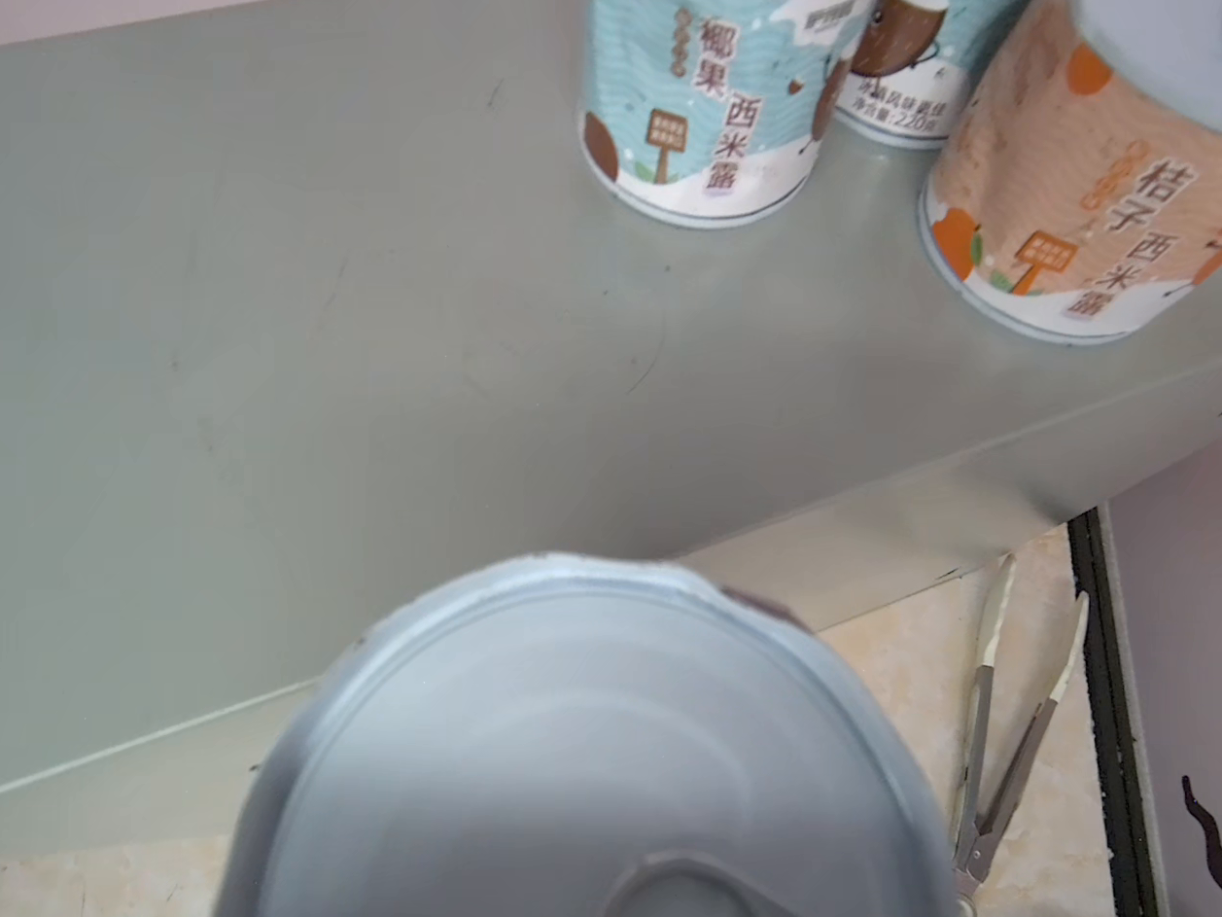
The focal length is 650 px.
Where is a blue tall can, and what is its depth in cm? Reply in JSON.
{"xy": [717, 53], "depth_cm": 15.4}
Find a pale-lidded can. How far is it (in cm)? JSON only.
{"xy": [1177, 98], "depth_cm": 13.0}
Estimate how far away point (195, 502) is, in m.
0.152
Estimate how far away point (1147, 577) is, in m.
0.557
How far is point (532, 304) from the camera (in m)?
0.179
